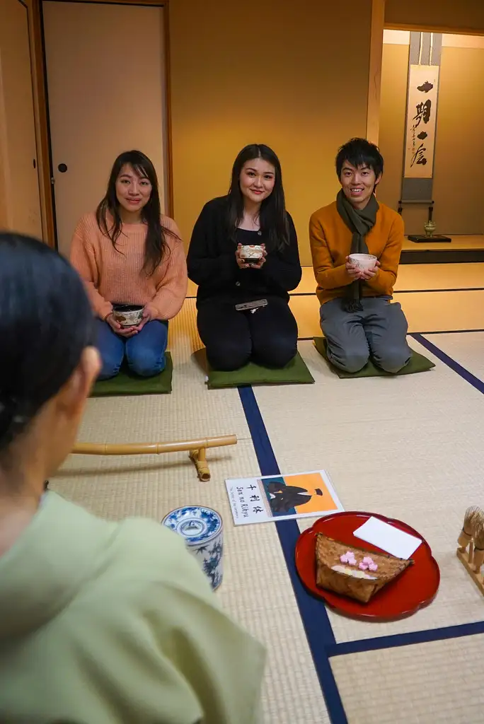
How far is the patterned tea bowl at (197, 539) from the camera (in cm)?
145.6
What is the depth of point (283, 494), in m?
1.840
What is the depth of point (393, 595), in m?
1.508
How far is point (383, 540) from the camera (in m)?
1.633
